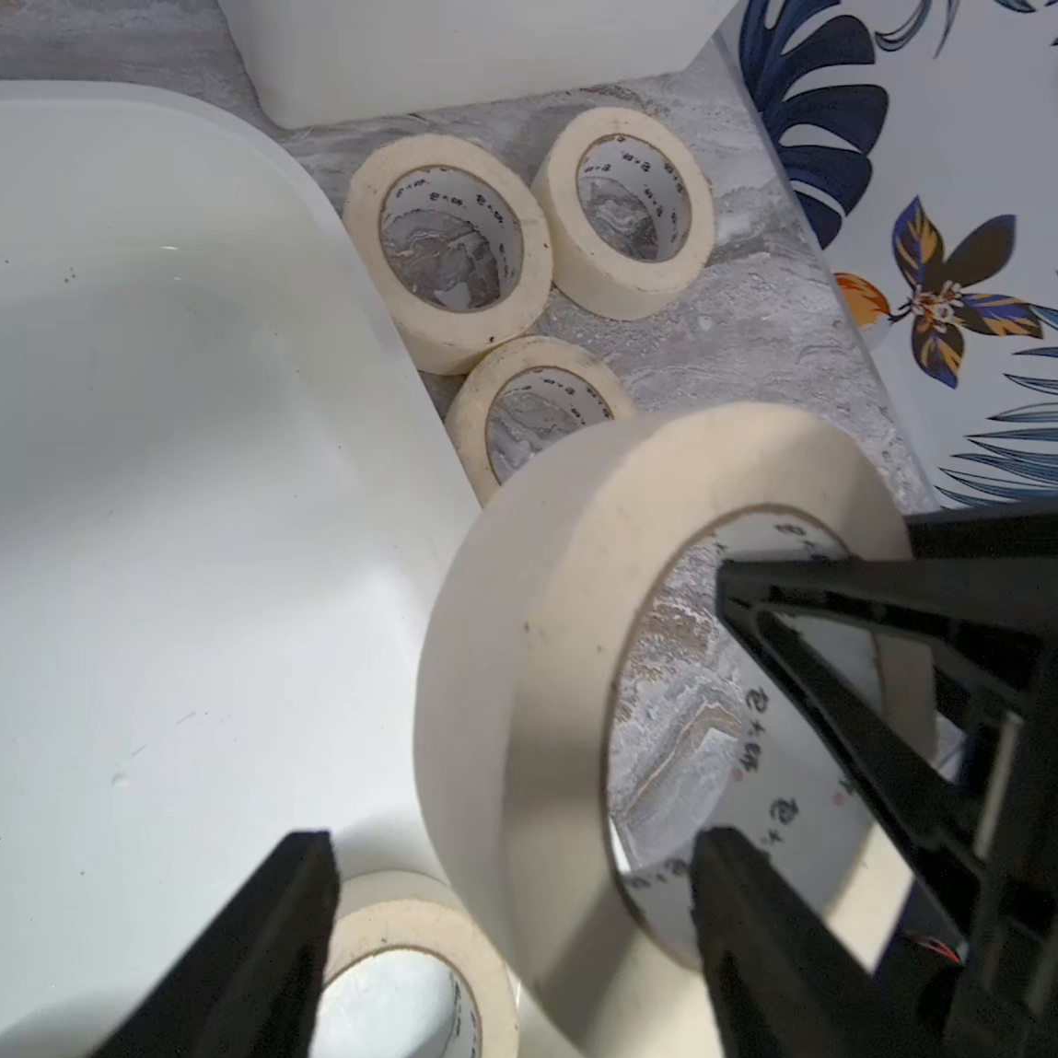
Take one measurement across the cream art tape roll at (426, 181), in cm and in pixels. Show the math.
True size ≈ 11.4 cm
Opposite edges: (403, 139), (505, 340)
Apparent size = √((505 − 403)² + (340 − 139)²) = 225 px
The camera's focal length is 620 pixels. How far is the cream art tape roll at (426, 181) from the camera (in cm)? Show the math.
Distance from the camera = focal length × true size ÷ apparent size = 620 × 11.4 ÷ 225 = 31.4 cm
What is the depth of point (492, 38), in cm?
33.4
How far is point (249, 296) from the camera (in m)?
0.311
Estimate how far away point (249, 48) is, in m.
0.307
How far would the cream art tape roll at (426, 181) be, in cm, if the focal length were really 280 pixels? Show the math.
Distance from the camera = focal length × true size ÷ apparent size = 280 × 11.4 ÷ 225 = 14.2 cm
